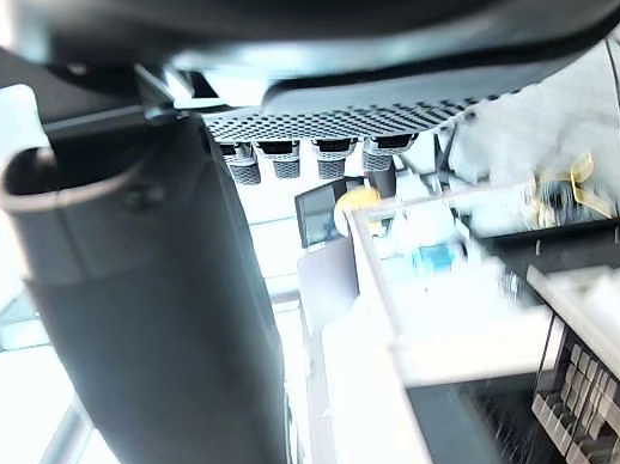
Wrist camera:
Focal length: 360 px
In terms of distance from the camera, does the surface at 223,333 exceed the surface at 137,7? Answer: Yes
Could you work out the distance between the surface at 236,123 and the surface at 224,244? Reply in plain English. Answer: The distance is about 0.030 metres.
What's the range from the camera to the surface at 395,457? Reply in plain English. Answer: 0.555 metres.
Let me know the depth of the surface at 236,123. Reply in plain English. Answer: Depth: 0.081 metres.
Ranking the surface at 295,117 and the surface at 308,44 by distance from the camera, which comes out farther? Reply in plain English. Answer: The surface at 295,117 lies farther out.
